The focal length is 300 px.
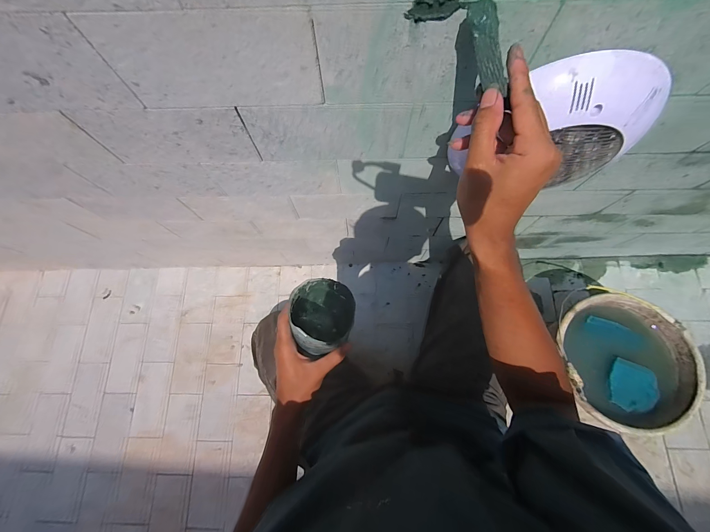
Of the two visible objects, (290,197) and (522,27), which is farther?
(290,197)

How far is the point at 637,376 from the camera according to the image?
651 mm

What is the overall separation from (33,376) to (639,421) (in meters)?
1.602

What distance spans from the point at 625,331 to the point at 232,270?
1055 millimetres

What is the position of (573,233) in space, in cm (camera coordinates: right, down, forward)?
(52.1, -7.6, 71.4)

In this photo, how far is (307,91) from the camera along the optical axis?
32.0 centimetres

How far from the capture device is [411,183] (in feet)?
1.635

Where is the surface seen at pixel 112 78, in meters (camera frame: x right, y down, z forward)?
(-0.245, -0.189, 0.303)

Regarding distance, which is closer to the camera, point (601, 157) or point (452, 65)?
point (452, 65)

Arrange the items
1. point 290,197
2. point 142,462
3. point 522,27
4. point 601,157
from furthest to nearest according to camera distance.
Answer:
1. point 142,462
2. point 290,197
3. point 601,157
4. point 522,27

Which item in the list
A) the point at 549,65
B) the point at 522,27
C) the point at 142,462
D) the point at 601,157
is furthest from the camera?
the point at 142,462

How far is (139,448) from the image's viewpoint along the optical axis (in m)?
0.849

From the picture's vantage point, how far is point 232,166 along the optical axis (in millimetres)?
449

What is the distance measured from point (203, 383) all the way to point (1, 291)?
30.38 inches

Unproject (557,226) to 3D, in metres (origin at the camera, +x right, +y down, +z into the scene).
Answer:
(0.455, -0.089, 0.673)

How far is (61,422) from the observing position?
874 mm

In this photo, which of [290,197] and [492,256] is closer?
[492,256]

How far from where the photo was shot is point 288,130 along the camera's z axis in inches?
14.80

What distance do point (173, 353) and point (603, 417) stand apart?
1100mm

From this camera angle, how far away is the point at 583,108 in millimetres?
293

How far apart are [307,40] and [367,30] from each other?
54mm

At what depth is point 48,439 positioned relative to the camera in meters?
0.865

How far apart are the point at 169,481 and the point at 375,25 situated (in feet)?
3.614
